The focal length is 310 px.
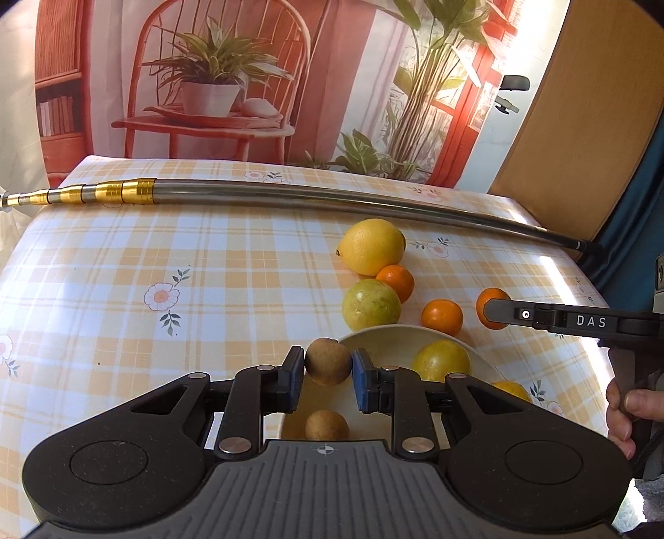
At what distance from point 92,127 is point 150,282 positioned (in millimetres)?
628

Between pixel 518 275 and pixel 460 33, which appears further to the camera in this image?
pixel 460 33

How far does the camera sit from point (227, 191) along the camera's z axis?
12.42 inches

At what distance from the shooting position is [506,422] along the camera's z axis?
0.062m

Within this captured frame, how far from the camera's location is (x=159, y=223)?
282 millimetres

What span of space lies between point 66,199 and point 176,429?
1.180 feet

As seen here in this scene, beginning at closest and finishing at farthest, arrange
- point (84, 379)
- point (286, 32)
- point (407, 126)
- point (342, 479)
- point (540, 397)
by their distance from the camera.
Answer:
1. point (342, 479)
2. point (84, 379)
3. point (540, 397)
4. point (286, 32)
5. point (407, 126)

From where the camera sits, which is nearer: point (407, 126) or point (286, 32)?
point (286, 32)

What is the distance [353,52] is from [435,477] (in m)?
0.720

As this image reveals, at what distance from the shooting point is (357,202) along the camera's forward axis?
360 millimetres

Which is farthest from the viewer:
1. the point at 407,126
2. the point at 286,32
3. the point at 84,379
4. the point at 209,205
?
the point at 407,126

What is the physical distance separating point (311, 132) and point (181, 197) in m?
0.466

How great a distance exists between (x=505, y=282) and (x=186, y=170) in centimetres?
44.5

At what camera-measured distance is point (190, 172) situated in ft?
1.211

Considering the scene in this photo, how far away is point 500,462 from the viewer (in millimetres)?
48

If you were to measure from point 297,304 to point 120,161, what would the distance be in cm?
36.7

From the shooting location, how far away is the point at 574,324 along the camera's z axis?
0.155 metres

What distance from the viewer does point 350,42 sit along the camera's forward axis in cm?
51.9

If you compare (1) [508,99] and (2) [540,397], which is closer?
(2) [540,397]

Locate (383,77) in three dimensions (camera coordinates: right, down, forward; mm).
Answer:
(131, -457, 585)

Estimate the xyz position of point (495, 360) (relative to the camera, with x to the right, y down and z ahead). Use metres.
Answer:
(0.161, 0.076, 0.257)

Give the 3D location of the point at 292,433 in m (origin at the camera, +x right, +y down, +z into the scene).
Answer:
(-0.018, 0.084, 0.155)

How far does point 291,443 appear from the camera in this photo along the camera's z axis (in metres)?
0.060
